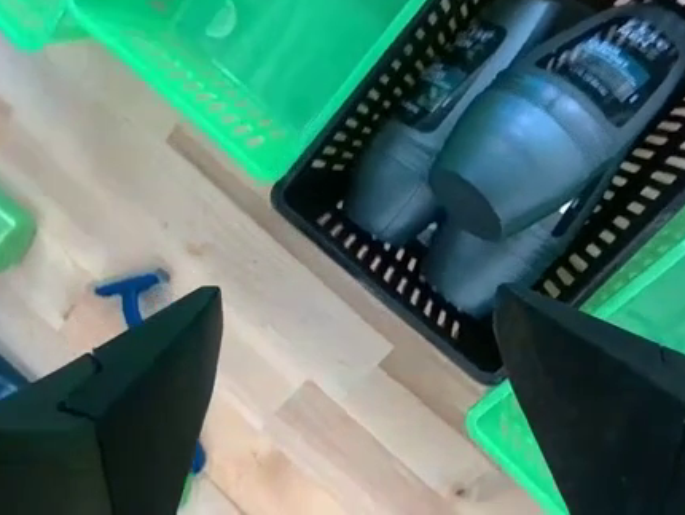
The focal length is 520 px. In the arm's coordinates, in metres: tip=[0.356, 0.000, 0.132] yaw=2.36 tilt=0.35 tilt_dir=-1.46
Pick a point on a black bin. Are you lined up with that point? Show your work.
Black bin: pixel (356, 228)
Where the gripper would land: (418, 236)
Gap right in the image: about -0.025 m
Gap up in the image: about 0.002 m
Image right, in the arm's axes = (cos(yaw), sin(yaw)) = (cos(2.36), sin(2.36)) = (-0.710, 0.704)
Image up, in the arm's axes = (-sin(yaw), cos(yaw)) = (-0.704, -0.710)
Move = gap right * image right + gap up * image up = -0.025 * (-0.710, 0.704) + 0.002 * (-0.704, -0.710) = (0.016, -0.019) m
Goal = tip + move = (0.356, 0.000) + (0.016, -0.019) = (0.372, -0.019) m
Distance to move = sqrt(0.016^2 + (-0.019)^2) = 0.025 m
Lined up (within 0.02 m)? 0.025 >= 0.02, so no
